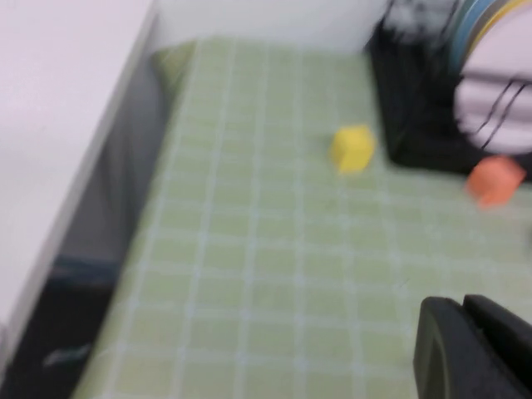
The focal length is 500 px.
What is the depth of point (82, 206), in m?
1.201
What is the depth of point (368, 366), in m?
0.424
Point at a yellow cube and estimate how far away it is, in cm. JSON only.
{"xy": [353, 143], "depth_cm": 58.7}
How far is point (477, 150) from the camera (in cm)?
59.7
